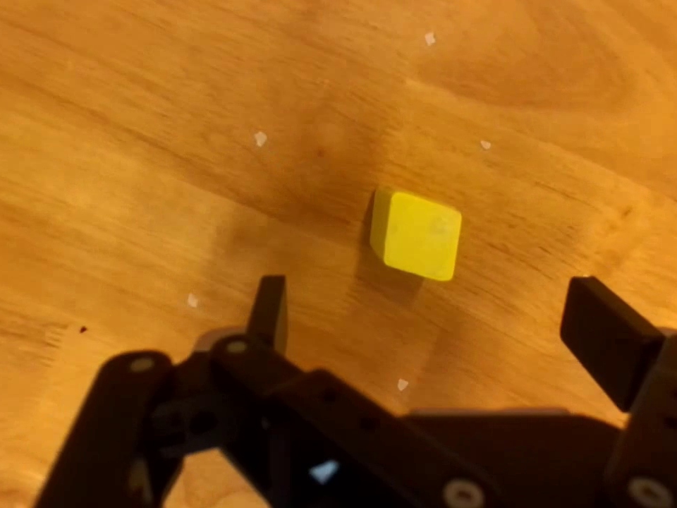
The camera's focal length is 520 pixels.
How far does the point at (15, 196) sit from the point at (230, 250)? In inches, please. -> approximately 3.6 inches
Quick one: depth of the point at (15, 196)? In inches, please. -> approximately 8.7 inches
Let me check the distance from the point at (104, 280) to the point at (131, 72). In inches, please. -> approximately 3.5 inches
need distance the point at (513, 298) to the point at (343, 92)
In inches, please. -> approximately 5.0 inches
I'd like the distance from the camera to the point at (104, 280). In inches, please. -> approximately 9.0 inches
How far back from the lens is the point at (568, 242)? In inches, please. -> approximately 9.8 inches
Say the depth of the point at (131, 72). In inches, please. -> approximately 8.5 inches
